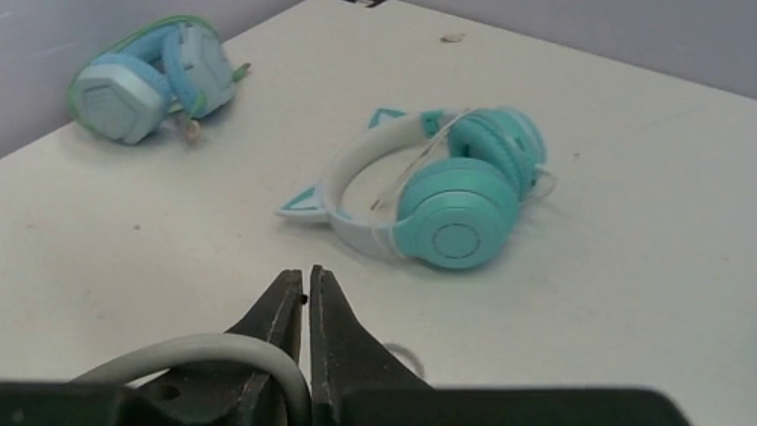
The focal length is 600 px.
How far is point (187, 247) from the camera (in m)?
0.528
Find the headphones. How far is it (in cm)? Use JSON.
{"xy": [456, 209], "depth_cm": 41.1}
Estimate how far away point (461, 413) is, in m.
0.033
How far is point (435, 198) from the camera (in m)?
0.419
